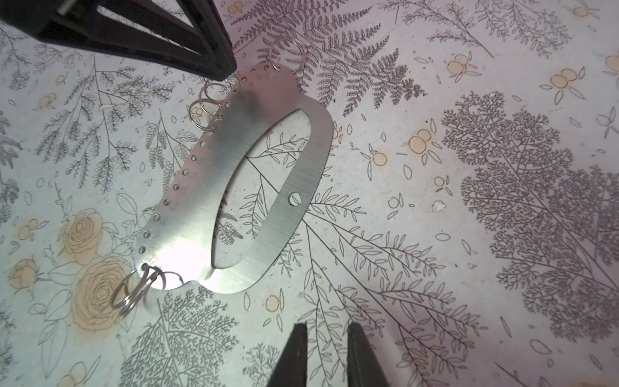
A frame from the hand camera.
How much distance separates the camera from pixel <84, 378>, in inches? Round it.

Around 6 in

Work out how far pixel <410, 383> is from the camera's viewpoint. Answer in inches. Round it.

Around 5 in

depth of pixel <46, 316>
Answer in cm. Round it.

Around 16 cm

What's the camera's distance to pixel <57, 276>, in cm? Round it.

Around 17 cm

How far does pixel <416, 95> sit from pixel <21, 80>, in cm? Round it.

Around 31 cm

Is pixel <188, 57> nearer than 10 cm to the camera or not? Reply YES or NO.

NO

